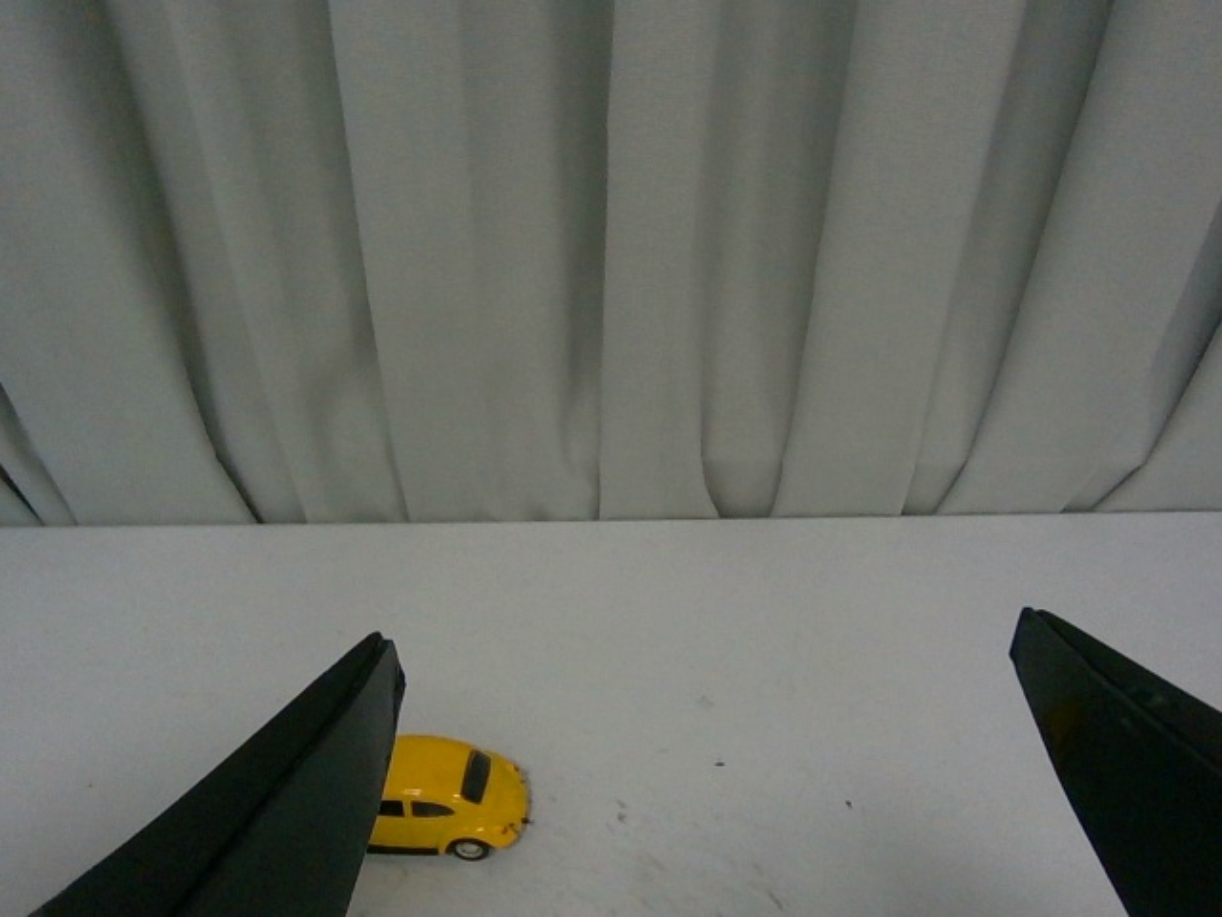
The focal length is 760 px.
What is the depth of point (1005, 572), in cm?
53.4
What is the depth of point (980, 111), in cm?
39.5
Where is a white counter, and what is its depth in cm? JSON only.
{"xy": [860, 633], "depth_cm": 48.4}
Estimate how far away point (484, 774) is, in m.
0.350
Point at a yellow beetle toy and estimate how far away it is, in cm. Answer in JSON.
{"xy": [449, 799], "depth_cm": 33.7}
